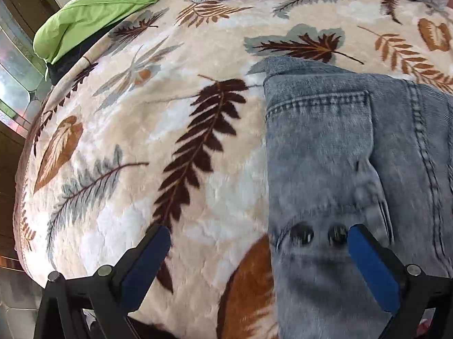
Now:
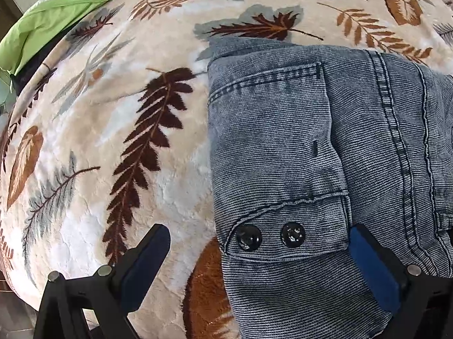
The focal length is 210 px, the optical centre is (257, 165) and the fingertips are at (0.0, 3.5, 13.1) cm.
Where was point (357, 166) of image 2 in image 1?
[394, 180]
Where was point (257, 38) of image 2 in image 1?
[307, 59]
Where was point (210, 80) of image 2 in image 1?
[268, 95]
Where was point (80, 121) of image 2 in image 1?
[128, 117]
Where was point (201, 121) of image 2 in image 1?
[254, 131]
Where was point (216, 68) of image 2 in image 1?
[274, 84]
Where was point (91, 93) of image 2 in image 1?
[140, 92]
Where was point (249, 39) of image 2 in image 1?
[302, 60]
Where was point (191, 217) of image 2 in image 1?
[242, 217]
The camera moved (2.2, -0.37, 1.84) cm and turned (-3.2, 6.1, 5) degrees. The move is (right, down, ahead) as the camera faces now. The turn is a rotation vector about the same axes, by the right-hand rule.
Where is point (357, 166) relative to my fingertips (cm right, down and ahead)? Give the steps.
Same point in image 1: (394, 180)
Lens distortion: too large to triangulate
Depth by eye ≈ 11.2 cm
Right of the camera ≈ 5.8 cm
Down from the camera ≈ 0.1 cm
Offset = (right, down, depth) − fingertips = (5.8, 0.1, 11.2) − (0.0, 3.5, 13.1) = (5.8, -3.4, -1.9) cm
Between the fingers? no
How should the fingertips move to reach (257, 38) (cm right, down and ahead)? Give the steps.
Same point in image 1: (307, 59)
Lens distortion: too large to triangulate
Depth by eye ≈ 15.3 cm
Right of the camera ≈ 0.0 cm
Down from the camera ≈ -10.7 cm
Offset = (right, down, depth) − fingertips = (0.0, -10.7, 15.3) − (0.0, 3.5, 13.1) = (0.0, -14.2, 2.2) cm
Between the fingers? no
